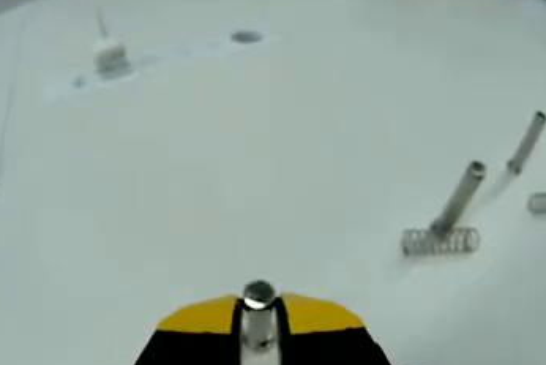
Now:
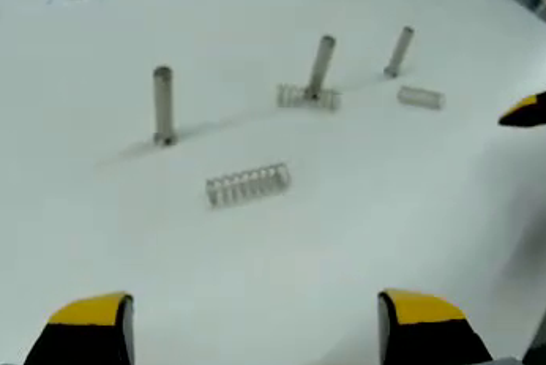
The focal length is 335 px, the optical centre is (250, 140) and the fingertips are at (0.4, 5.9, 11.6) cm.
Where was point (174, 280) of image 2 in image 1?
out of view
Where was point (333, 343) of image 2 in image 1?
out of view
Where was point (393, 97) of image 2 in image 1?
[523, 208]
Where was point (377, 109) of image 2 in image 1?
[512, 232]
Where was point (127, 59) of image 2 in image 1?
[187, 165]
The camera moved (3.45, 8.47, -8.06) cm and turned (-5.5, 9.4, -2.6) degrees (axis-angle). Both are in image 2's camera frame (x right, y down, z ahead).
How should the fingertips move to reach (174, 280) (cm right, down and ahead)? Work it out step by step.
In image 1: out of view, so can't triangulate
Depth by eye ≈ 16.3 cm
Right of the camera ≈ -4.0 cm
Down from the camera ≈ 7.4 cm
From the fingertips = (right, down, depth) − fingertips = (-4.0, 7.4, 16.3) − (0.4, 5.9, 11.6) = (-4.4, 1.5, 4.7) cm
Between the fingers? no
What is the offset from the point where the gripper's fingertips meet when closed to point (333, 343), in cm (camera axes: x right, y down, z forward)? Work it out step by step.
In image 1: out of view, so can't triangulate
Depth by eye ≈ 14.8 cm
Right of the camera ≈ 4.4 cm
Down from the camera ≈ 10.6 cm
From the fingertips = (right, down, depth) − fingertips = (4.4, 10.6, 14.8) − (0.4, 5.9, 11.6) = (4.0, 4.7, 3.2) cm
Between the fingers? no
